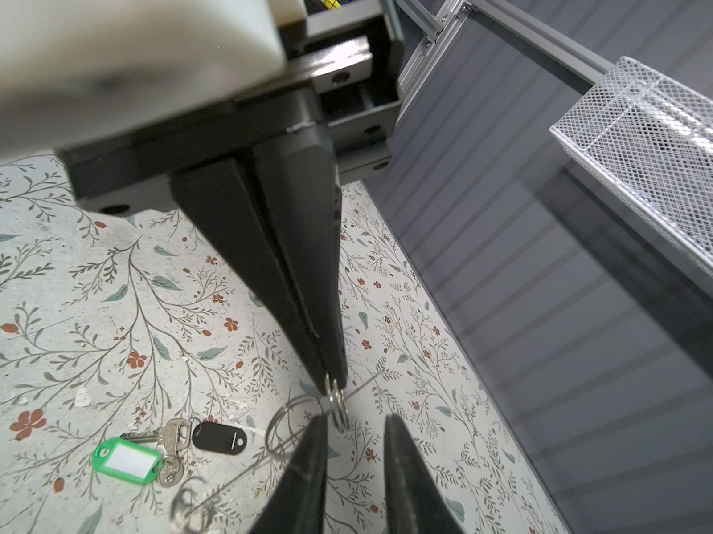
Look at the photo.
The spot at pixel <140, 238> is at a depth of 35.9 centimetres.
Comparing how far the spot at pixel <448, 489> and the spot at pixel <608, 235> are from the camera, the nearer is the spot at pixel <448, 489>.
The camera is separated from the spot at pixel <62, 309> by 27.3 centimetres.
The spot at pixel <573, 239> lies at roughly 50.6 centimetres from the camera.
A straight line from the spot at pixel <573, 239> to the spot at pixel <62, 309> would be 68.0 centimetres long.
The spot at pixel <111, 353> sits 27.4 centimetres from the camera.
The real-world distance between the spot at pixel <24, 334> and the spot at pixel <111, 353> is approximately 6.1 centimetres.
